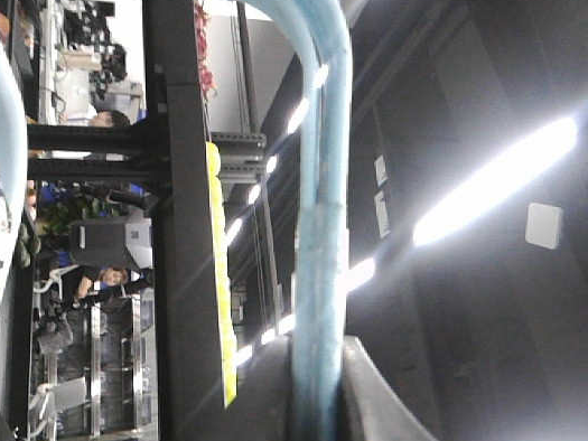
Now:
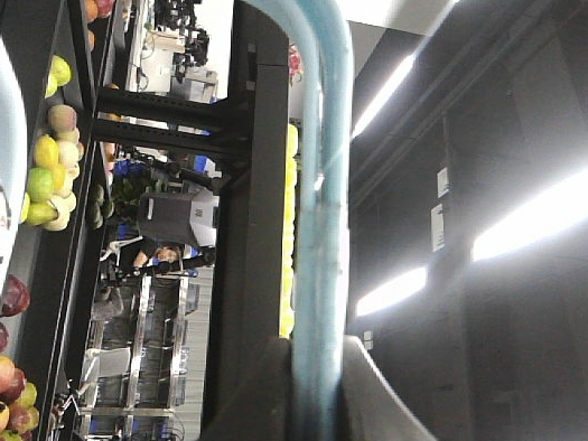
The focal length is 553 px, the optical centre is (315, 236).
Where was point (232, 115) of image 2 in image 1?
[151, 137]
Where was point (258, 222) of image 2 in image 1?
[186, 248]
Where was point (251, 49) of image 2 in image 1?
[159, 70]
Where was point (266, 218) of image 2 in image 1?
[194, 243]
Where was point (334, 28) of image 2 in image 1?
moved
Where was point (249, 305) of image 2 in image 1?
[187, 334]
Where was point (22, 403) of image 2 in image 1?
out of view
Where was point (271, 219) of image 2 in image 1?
[200, 243]
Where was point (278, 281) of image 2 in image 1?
[214, 306]
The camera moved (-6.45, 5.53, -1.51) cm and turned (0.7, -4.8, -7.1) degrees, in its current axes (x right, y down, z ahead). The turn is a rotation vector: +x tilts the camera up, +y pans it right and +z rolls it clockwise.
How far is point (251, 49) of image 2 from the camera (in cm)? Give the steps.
Match in image 1: (159, 70)
Lens distortion: small
Without the rotation = (159, 70) rotated by (-0.7, 4.8, 7.1) degrees = (229, 65)
Disparity in x = 229 - 251 = -22 px
Pixels from centre = 229 - 315 = -86 px
Depth = (focal length * move right - pixels from centre * move ahead) / disparity = (553 * (-6.45) - (-86) * (-1.51)) / (-22) = (-3566.85 - 129.86) / (-22) = -3696.71 / (-22) = 168.0 cm
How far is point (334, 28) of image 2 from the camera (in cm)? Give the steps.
Match in image 1: it moved, so can't triangulate
Depth by eye: about 9.8 cm
